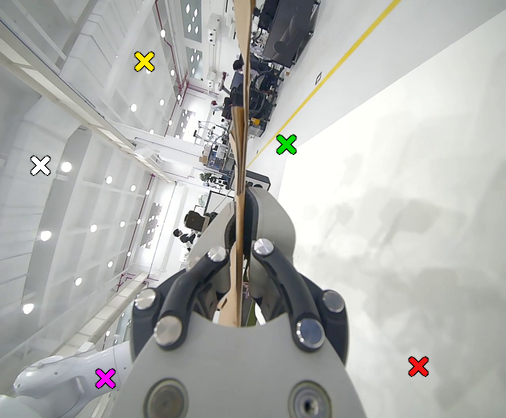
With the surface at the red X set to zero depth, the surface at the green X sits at 2.44 m.
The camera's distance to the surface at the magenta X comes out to 0.39 m.
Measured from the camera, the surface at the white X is 3.66 m away.
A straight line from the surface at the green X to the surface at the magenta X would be 2.66 m long.
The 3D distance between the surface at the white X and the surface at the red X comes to 5.69 m.
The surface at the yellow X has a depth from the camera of 5.20 m.
